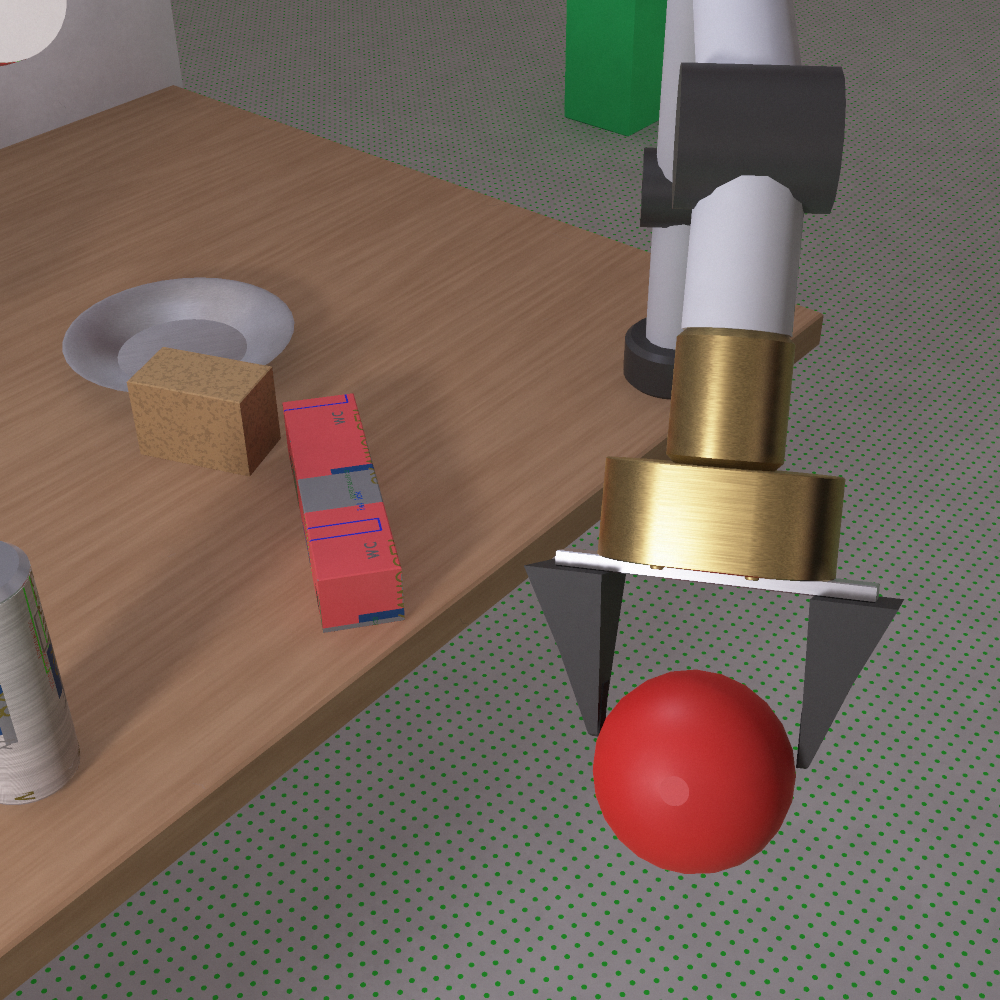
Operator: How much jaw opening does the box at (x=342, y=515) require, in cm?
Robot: 4.9
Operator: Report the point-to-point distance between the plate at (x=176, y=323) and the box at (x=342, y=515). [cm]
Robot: 32.9
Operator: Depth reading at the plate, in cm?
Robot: 107.9
